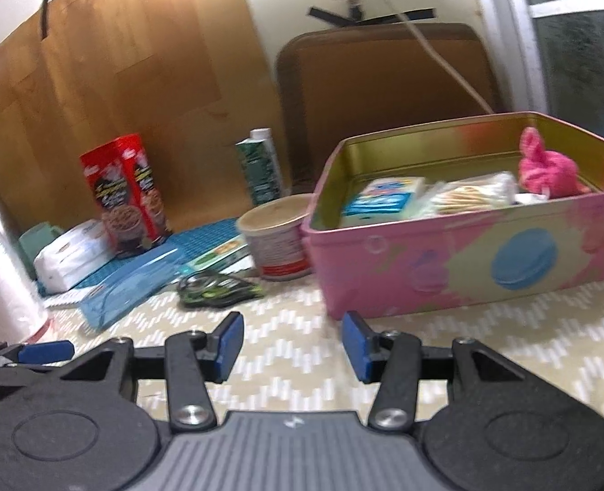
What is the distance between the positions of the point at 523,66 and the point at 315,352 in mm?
579

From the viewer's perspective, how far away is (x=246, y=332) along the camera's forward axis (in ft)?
0.811

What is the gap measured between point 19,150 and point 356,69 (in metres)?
0.690

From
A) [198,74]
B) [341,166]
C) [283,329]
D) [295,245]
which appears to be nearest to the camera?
[283,329]

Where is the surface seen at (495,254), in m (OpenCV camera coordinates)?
(0.119, 0.006, 0.182)

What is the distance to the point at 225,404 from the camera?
0.187 m

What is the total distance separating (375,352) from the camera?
0.316 feet

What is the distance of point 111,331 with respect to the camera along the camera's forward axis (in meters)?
0.293

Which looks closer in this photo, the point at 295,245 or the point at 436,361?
the point at 436,361

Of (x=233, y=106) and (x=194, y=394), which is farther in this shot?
(x=233, y=106)

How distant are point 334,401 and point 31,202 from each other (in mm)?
742

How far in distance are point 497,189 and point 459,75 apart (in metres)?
0.319

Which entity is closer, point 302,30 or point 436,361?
point 436,361

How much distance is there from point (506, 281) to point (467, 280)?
0.093 ft

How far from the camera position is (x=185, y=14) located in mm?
428

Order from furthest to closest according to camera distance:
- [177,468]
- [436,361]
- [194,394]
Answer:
[436,361] → [194,394] → [177,468]

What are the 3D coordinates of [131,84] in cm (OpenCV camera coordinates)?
(-29.2, -27.7, 47.7)

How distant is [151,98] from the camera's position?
49.1 centimetres

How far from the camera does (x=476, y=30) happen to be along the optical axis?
1.462ft

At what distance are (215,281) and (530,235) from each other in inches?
10.27

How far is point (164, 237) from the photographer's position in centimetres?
52.2

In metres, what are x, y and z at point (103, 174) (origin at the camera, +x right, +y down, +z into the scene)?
(-0.302, -0.108, 0.443)

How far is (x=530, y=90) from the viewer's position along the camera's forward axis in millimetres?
445
